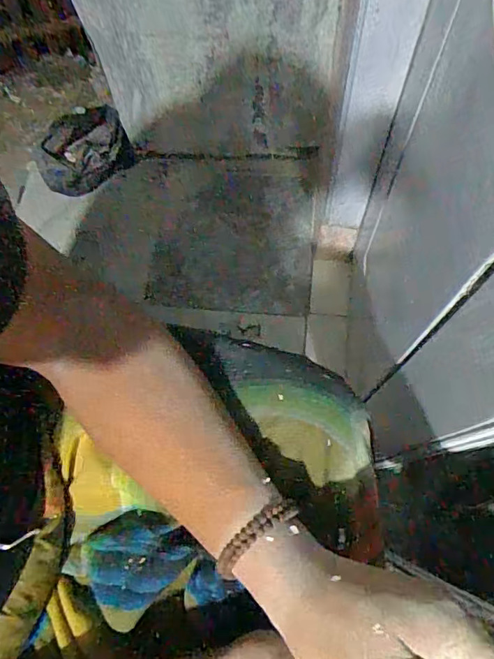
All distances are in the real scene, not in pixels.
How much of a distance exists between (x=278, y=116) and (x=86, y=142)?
0.579m

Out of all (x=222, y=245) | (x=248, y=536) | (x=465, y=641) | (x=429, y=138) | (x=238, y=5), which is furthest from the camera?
(x=222, y=245)

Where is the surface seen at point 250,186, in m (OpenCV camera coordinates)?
(0.009, -0.404, 1.295)

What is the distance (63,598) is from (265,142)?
1.169m

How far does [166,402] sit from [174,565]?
135 mm

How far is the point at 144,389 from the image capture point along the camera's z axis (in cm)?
29.7

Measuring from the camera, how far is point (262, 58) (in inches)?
40.41

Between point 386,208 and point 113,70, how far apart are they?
782 mm

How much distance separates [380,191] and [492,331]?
2.261 ft

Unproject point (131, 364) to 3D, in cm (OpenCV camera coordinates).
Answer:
(-7.7, 2.3, 30.3)

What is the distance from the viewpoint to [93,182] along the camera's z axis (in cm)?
137.0

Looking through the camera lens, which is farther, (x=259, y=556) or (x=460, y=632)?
(x=259, y=556)

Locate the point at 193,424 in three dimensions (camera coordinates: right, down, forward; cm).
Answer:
(-3.4, 6.0, 28.9)

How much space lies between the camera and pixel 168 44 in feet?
3.530

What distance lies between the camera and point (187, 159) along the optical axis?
1333 mm

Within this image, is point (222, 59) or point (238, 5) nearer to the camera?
point (238, 5)

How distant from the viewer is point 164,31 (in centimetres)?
105.7

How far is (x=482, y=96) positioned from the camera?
2.328 feet

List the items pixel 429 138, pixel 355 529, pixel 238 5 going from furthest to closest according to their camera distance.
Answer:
pixel 238 5
pixel 429 138
pixel 355 529

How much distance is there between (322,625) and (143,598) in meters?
0.176

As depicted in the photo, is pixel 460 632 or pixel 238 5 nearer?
pixel 460 632

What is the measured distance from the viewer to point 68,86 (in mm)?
1568

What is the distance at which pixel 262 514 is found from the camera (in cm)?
25.4
